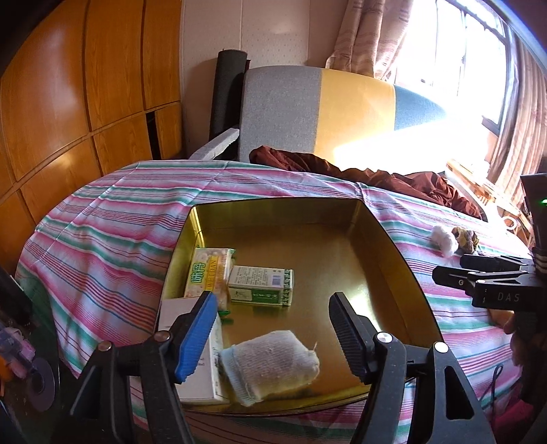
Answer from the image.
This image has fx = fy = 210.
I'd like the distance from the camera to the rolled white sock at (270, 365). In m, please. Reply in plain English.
From where the picture was taken, the rolled white sock at (270, 365) is about 0.141 m away.
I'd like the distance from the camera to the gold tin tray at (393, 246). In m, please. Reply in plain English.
From where the picture was taken, the gold tin tray at (393, 246) is about 0.243 m away.
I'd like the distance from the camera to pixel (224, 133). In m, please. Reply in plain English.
From where the picture was taken, pixel (224, 133) is about 0.882 m away.
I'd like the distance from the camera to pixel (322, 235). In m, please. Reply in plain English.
From where the picture was taken, pixel (322, 235) is about 0.335 m away.
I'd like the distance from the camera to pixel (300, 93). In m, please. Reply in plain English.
From where the picture was taken, pixel (300, 93) is about 0.811 m away.
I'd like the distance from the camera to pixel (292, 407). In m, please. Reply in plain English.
From where the picture was taken, pixel (292, 407) is about 0.149 m away.
